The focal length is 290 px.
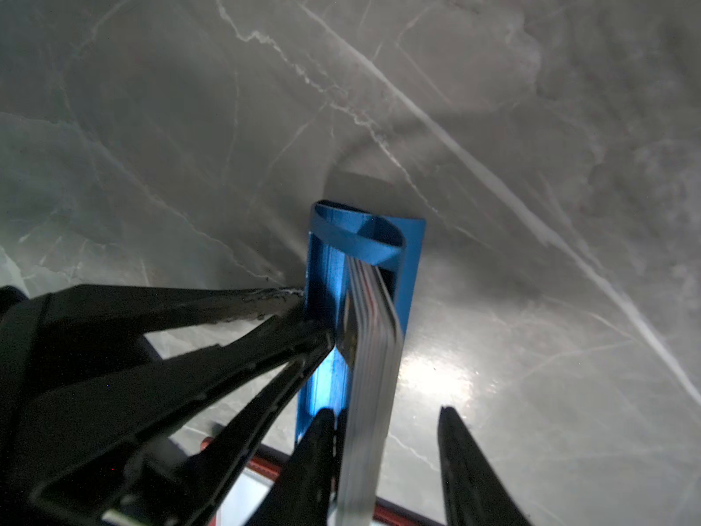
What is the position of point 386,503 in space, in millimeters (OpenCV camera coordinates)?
(21, 124, 164)

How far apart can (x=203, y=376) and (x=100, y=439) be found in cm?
2.5

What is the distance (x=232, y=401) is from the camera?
0.575ft

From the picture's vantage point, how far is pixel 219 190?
0.464ft

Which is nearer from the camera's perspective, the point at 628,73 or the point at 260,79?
the point at 628,73

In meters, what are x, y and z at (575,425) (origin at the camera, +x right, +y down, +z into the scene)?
(0.097, 0.065, 0.120)

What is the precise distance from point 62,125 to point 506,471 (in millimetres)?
268

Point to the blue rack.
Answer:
(412, 254)

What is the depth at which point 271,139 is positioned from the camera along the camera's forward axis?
0.418ft

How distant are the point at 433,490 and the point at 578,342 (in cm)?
10.1

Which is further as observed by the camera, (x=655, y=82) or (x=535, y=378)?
(x=535, y=378)

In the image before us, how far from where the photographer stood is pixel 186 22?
12.5 centimetres

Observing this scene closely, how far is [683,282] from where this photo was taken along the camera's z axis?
0.095 meters

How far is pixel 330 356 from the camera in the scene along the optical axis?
0.421 feet

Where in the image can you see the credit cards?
(374, 328)

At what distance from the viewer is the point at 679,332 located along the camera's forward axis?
100mm

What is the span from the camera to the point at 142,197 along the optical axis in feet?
0.511

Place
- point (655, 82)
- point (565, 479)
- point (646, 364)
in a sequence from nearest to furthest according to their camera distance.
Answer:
1. point (655, 82)
2. point (646, 364)
3. point (565, 479)

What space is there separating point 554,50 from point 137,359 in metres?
0.171
